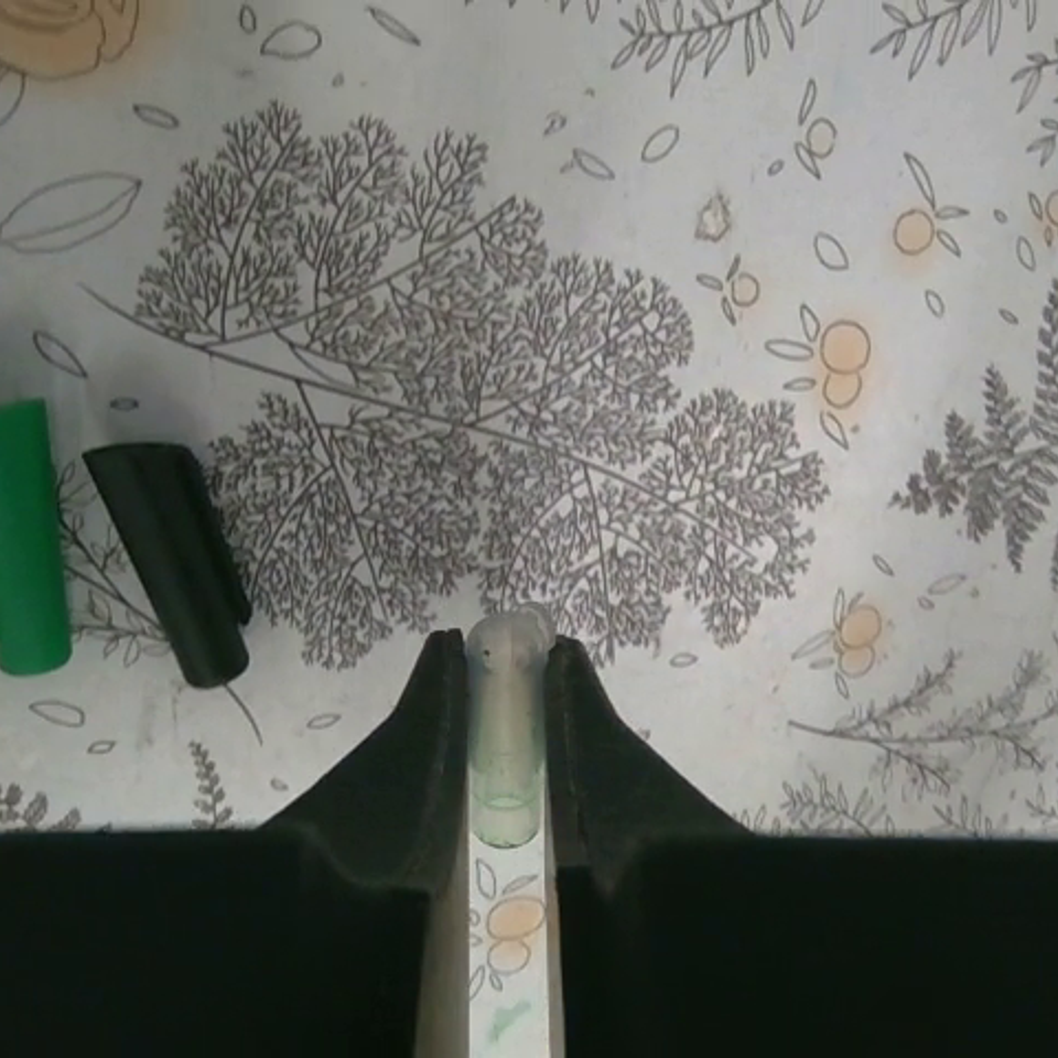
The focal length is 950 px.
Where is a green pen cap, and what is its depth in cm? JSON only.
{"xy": [3, 430], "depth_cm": 13.3}
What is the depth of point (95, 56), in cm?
12.9
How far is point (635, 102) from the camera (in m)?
0.152
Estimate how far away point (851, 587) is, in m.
0.196
